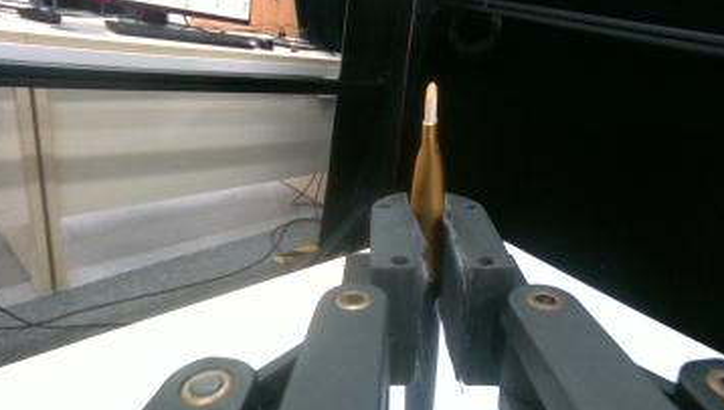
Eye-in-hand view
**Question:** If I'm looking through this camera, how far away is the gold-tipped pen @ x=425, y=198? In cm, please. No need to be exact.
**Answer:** It's roughly 10 centimeters from the lens.

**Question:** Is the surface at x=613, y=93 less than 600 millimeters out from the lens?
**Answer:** no

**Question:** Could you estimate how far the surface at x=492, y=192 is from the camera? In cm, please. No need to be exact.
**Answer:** I'd estimate 141 centimeters.

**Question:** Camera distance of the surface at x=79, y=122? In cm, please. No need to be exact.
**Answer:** Looks like 122 centimeters.

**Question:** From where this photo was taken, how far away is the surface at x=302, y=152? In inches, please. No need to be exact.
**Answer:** The camera is 74 inches from the surface at x=302, y=152.

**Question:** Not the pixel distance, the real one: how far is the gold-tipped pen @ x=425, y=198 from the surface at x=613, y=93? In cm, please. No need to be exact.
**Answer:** About 123 centimeters, straight-line.

